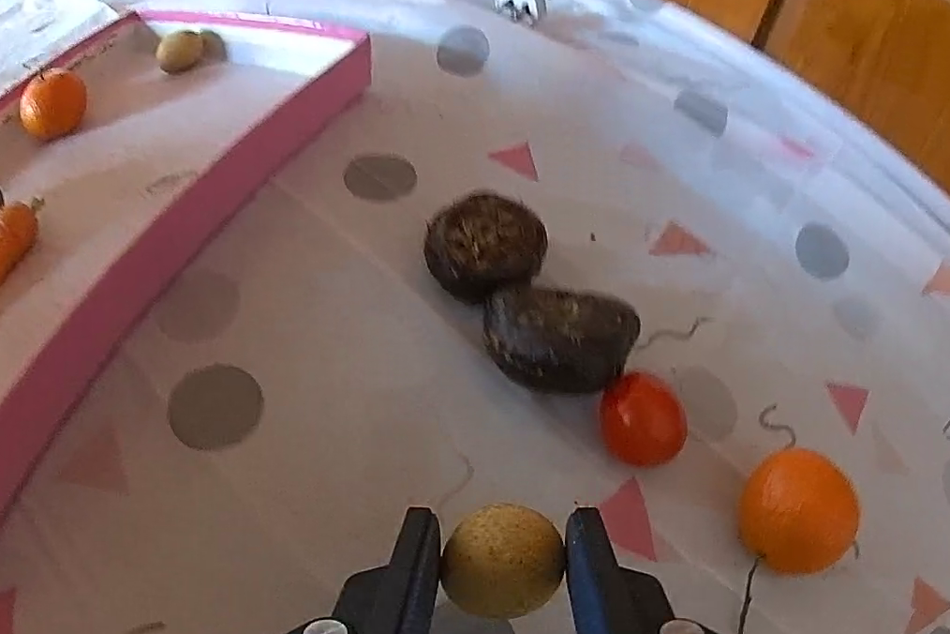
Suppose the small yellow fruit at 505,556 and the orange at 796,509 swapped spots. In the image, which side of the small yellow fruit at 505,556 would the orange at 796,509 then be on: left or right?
left

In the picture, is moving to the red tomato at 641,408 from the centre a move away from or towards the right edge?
towards

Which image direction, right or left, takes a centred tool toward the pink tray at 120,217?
left

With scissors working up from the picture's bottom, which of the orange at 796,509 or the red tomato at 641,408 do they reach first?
the orange

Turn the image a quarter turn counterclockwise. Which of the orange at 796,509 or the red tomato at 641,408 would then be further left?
the red tomato

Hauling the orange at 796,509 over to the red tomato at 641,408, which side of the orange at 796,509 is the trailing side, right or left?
right

